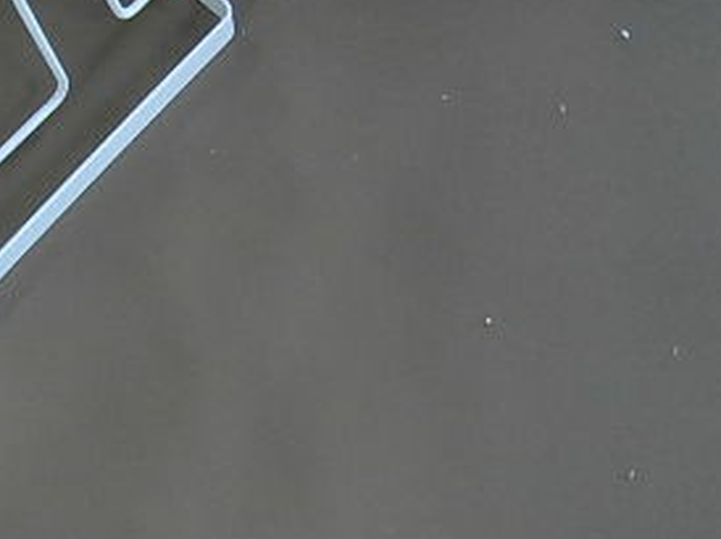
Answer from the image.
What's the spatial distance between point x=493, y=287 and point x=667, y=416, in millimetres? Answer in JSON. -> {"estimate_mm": 69}
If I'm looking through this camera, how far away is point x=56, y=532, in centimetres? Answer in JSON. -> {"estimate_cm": 37.5}
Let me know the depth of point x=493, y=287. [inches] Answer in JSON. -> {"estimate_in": 15.9}
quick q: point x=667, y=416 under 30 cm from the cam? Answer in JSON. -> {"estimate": false}
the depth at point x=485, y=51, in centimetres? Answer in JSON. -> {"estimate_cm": 42.7}
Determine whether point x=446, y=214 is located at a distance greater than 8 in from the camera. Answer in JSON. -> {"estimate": true}
